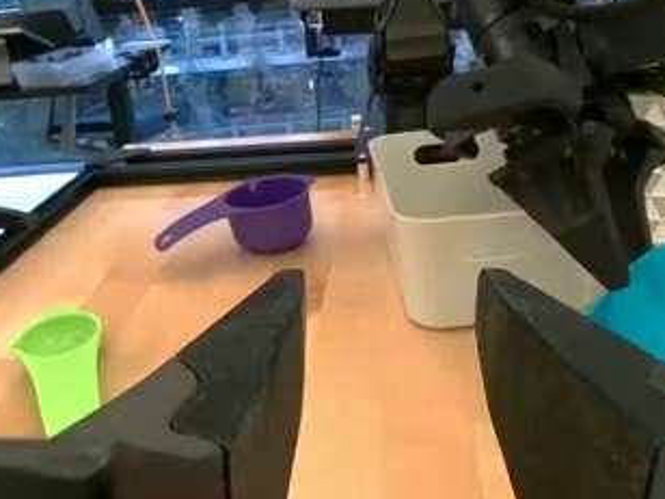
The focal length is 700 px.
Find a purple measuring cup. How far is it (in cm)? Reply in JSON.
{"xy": [266, 208], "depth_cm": 57.6}
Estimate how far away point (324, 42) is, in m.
1.25
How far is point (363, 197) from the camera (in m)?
0.71
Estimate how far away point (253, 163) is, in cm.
80.6
